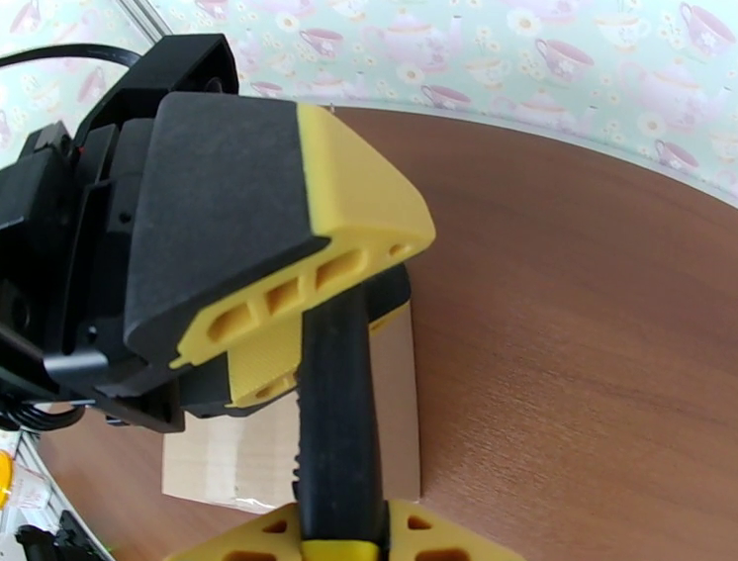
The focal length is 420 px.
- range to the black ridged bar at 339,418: 7.3 cm
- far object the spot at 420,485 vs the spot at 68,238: the spot at 420,485
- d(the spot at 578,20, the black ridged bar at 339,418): 44.6 cm
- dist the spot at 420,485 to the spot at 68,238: 33.4 cm
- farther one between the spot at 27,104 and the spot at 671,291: the spot at 27,104
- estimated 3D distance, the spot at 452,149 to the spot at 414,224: 42.3 cm
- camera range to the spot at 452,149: 47.5 cm
